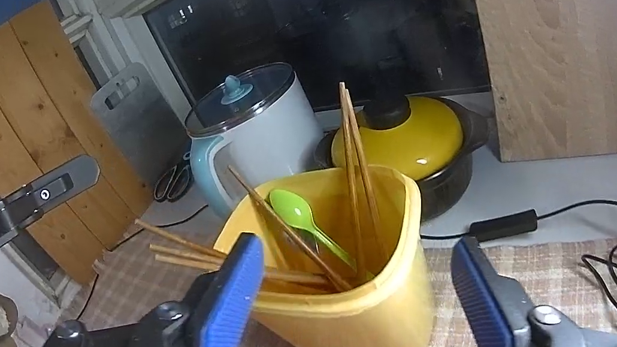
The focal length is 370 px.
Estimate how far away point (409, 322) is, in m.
0.23
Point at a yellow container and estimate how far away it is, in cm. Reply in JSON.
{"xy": [375, 324], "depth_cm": 20.6}
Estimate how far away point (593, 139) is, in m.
0.36
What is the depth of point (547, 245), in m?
0.31
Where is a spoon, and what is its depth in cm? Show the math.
Location: (289, 205)
Endpoints: (273, 189), (351, 267)
Apparent span = √((351 − 273)² + (267 − 189)²) = 110 px
Actual span ≈ 9.1 cm
Distance = focal length × actual span ÷ apparent span = 370 × 9.1 ÷ 110 = 30.6 cm
